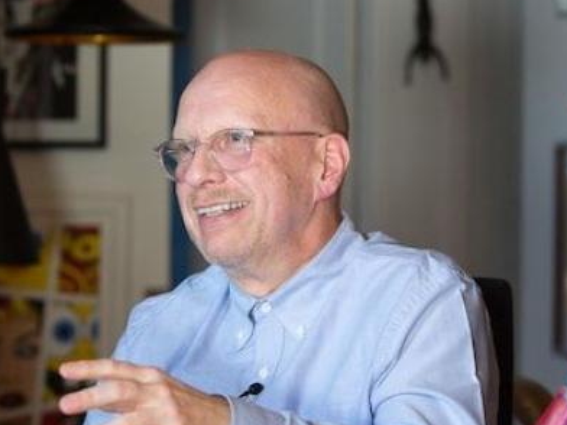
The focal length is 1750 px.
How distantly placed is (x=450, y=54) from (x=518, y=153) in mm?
375

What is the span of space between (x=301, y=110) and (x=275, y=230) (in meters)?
0.17

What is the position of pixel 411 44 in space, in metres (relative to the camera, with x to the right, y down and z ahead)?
(0.38, -0.49, 5.14)

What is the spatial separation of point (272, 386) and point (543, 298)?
2.60 meters

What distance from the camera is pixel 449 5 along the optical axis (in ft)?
17.1

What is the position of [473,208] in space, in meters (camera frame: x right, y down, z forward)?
(0.58, -0.01, 5.31)

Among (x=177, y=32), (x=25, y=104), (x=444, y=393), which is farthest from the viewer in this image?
(x=25, y=104)

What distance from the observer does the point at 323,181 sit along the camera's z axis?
2405mm

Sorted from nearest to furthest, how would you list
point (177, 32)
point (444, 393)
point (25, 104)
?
point (444, 393), point (177, 32), point (25, 104)

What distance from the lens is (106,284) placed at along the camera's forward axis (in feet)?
16.3

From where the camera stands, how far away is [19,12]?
4902mm

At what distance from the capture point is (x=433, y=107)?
5.19m

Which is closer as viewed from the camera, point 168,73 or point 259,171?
point 259,171

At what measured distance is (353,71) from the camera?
17.1ft

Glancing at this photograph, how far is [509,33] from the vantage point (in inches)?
207

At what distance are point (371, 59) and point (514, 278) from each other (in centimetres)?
80

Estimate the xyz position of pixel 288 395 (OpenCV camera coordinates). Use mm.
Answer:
(7, 239, 2281)

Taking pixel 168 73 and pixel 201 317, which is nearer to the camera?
pixel 201 317

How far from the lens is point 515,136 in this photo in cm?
532

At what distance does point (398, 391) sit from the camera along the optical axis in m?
2.19

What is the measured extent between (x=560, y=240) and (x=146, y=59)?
128 cm

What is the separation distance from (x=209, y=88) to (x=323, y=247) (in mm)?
271

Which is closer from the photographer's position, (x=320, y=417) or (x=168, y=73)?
(x=320, y=417)
